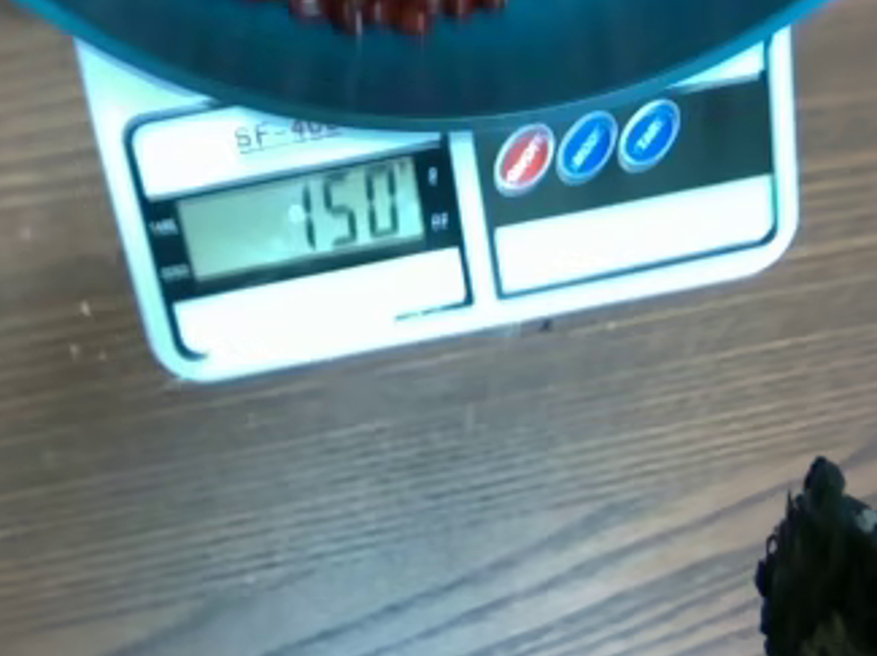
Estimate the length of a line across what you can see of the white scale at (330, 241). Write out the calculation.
Actual size ≈ 15.4 cm
Edge pixels: (114, 212), (797, 199)
Apparent size = √((797 - 114)² + (212 - 199)²) = 683 px
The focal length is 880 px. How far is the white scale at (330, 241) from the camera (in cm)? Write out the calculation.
Depth = focal length × actual size / apparent size = 880 × 15.4 / 683 = 19.8 cm
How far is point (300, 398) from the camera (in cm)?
21.7
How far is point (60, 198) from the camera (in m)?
0.207
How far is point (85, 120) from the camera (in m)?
0.205
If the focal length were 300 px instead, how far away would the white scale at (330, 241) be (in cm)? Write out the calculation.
Depth = focal length × actual size / apparent size = 300 × 15.4 / 683 = 6.8 cm
